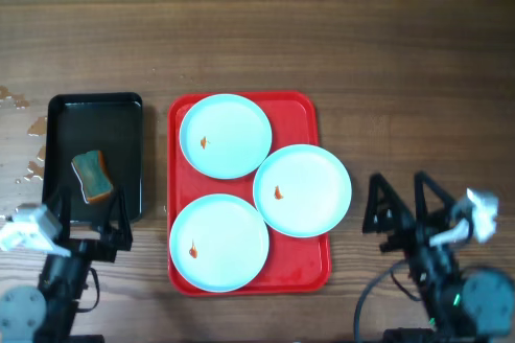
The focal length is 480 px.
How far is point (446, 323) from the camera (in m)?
0.58
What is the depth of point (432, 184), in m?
0.67
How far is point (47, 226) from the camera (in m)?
0.67
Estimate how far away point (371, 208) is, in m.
0.62
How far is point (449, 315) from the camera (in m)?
0.55
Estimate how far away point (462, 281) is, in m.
0.52
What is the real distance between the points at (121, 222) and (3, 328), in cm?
19.3
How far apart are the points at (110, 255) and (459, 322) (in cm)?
43.3
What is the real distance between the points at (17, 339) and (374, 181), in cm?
46.7
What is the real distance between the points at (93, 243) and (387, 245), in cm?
38.9
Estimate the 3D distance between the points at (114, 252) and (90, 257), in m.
0.03
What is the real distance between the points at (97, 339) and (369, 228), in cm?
41.8
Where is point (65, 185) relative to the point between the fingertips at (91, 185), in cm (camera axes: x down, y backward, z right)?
0.0, -1.9, -4.3
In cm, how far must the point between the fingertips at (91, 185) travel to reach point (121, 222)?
7.5
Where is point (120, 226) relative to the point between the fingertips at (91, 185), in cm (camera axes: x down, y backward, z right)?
5.5, 2.8, 4.7
